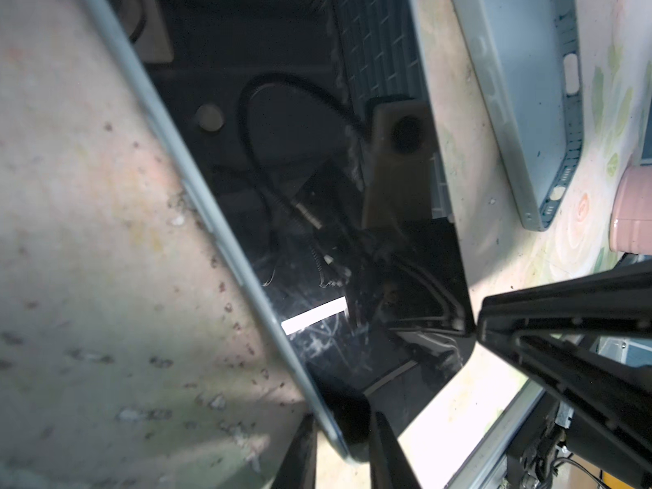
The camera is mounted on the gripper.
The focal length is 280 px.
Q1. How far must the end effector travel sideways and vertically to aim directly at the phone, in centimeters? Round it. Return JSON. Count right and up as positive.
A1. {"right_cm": -1, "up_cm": 9}

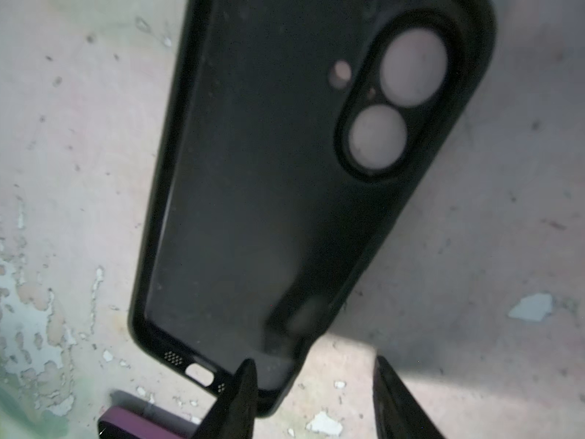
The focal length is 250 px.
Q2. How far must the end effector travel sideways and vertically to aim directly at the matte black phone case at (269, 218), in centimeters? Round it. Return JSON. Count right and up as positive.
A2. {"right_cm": -1, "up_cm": 5}

